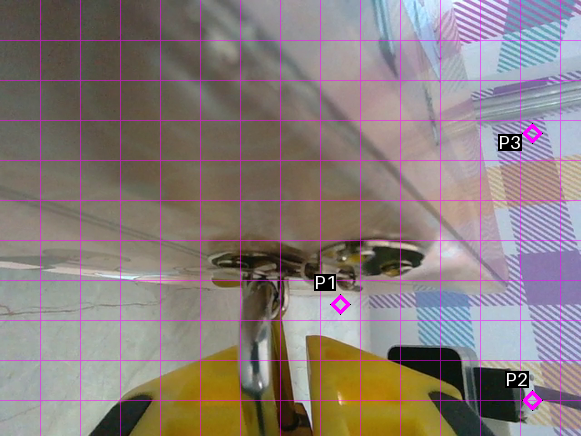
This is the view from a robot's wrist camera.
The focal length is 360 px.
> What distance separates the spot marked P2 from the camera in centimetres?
around 18.4 cm
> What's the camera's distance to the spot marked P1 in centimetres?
around 44.0 cm
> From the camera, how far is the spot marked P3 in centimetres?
around 67.5 cm
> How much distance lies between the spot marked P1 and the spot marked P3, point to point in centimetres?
around 53.9 cm
